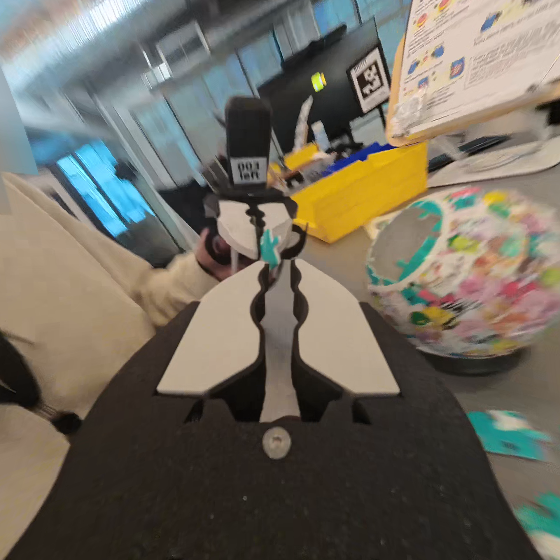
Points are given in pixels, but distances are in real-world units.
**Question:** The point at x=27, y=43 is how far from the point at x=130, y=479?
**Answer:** The distance separating the point at x=130, y=479 and the point at x=27, y=43 is roughly 4163 mm.

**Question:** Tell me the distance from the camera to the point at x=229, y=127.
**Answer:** In this image, the depth of the point at x=229, y=127 is roughly 224 mm.

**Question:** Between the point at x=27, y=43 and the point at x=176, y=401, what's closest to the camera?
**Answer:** Between the point at x=27, y=43 and the point at x=176, y=401, the one closer to the camera is the point at x=176, y=401.

